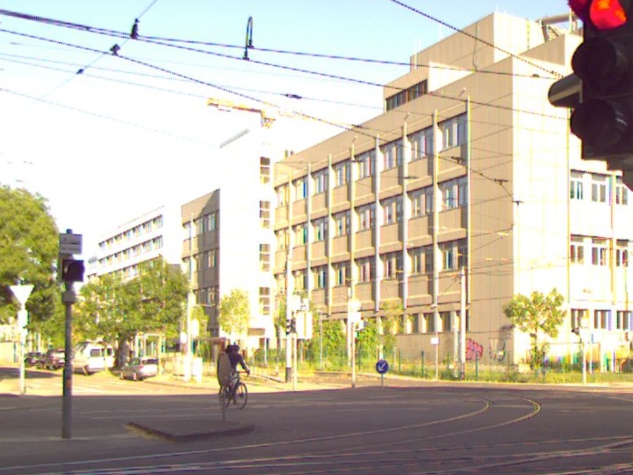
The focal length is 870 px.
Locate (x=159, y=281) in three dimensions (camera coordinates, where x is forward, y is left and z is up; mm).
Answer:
(53176, 9487, -2653)

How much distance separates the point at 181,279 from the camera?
176 feet

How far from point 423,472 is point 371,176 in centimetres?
6928

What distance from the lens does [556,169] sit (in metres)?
63.9

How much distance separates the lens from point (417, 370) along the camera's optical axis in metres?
56.3

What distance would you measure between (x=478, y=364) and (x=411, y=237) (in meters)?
20.3

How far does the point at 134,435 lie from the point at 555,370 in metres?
37.6

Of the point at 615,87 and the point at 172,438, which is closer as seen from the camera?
the point at 615,87

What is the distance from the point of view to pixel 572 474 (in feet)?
32.0

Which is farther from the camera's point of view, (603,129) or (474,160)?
(474,160)

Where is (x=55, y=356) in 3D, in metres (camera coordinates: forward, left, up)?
(77.42, 23.20, -10.27)

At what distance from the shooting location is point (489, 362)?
61.6 metres

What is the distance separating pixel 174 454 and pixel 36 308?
41.9 metres

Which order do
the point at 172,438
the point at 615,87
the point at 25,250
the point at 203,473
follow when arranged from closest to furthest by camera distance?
the point at 615,87
the point at 203,473
the point at 172,438
the point at 25,250

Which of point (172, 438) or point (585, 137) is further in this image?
point (172, 438)

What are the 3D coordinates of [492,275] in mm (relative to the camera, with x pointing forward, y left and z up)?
(62444, -12807, -2672)

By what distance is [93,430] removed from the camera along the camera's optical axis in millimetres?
15357

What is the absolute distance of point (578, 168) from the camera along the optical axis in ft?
214

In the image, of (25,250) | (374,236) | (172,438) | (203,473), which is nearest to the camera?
(203,473)

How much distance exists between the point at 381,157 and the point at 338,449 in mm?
66459

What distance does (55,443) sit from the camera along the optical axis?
13185 millimetres

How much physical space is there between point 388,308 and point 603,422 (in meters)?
44.9

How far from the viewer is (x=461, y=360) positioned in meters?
52.5
